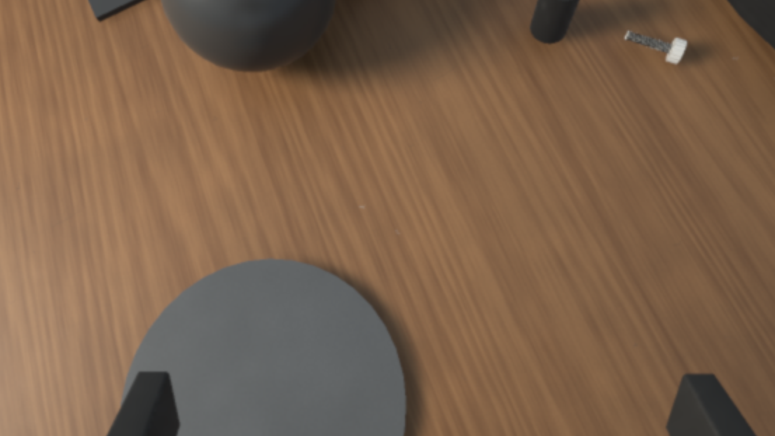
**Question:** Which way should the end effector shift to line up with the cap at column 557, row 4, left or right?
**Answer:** right

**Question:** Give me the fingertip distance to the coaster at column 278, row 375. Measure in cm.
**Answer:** 10.5 centimetres

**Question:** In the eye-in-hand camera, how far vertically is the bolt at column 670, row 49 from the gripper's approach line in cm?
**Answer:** up 1.5 centimetres

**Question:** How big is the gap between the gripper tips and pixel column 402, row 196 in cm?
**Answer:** 12.1 centimetres

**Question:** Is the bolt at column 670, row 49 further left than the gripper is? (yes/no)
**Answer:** no

